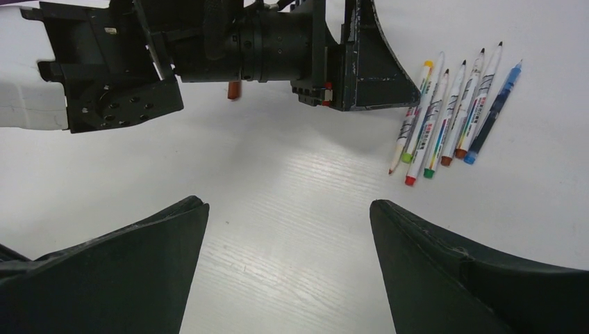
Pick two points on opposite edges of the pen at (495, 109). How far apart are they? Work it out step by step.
Physical size ≈ 12.4 cm
Edges: (467, 163), (521, 60)
Size in pixels = √((521 - 467)² + (163 - 60)²) = 116 px
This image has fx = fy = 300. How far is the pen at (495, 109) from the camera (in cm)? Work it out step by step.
Distance from the camera = focal length × physical size / size in pixels = 300 × 12.4 / 116 = 32.1 cm
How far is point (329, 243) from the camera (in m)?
0.324
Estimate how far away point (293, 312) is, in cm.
32.1
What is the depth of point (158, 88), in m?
0.210
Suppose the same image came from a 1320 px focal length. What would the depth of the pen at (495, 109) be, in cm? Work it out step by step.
Distance from the camera = focal length × physical size / size in pixels = 1320 × 12.4 / 116 = 141.1 cm
